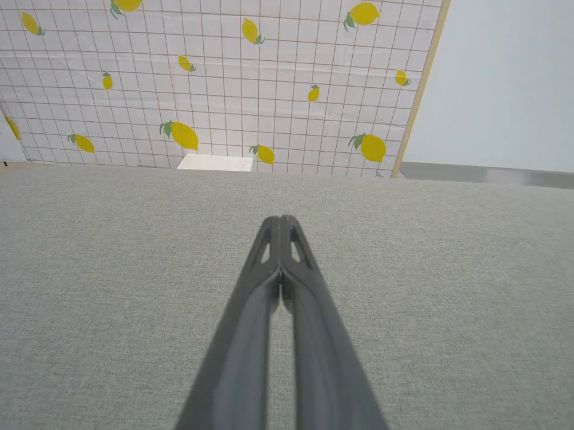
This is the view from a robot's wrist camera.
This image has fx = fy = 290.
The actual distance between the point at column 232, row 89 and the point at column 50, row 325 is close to 753 millimetres.
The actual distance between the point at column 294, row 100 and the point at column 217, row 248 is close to 670 millimetres.
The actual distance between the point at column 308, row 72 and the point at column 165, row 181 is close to 580 millimetres.
